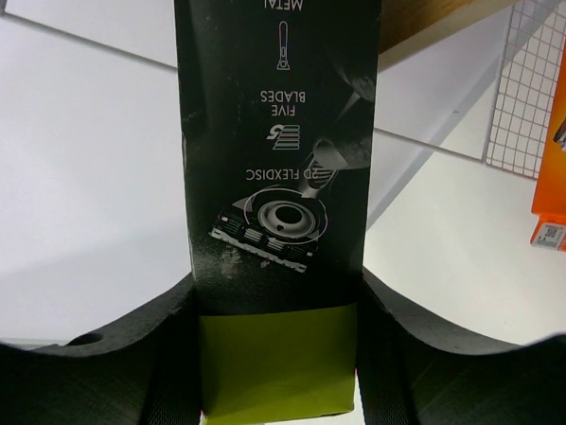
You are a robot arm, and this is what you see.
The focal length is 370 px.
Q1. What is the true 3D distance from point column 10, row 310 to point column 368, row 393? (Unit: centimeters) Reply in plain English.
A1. Around 83.4 cm.

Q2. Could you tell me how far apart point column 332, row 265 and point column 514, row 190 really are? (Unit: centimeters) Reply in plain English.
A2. Approximately 32.2 cm.

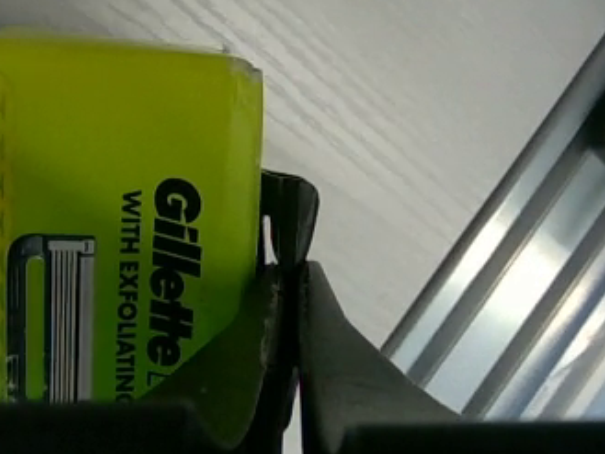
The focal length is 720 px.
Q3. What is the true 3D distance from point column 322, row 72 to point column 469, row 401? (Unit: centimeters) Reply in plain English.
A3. Around 13.0 cm.

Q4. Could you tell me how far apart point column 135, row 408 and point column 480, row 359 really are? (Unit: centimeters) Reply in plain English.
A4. Approximately 23.8 cm.

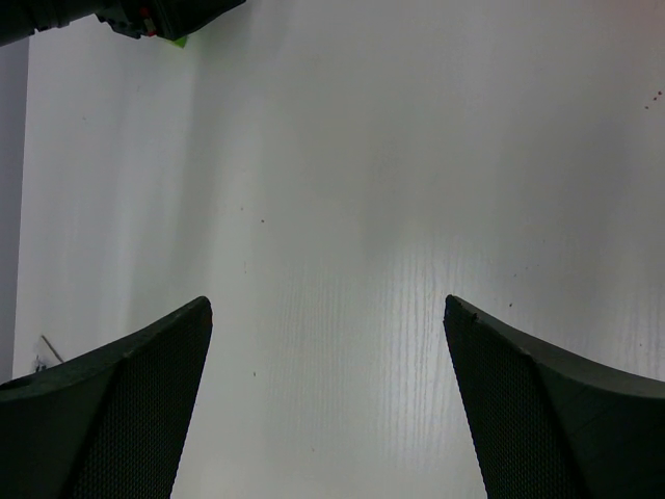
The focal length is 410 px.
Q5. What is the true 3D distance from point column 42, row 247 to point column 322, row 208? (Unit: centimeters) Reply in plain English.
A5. Around 52.2 cm.

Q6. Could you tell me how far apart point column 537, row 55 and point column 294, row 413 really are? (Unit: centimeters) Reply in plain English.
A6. Approximately 31.2 cm.

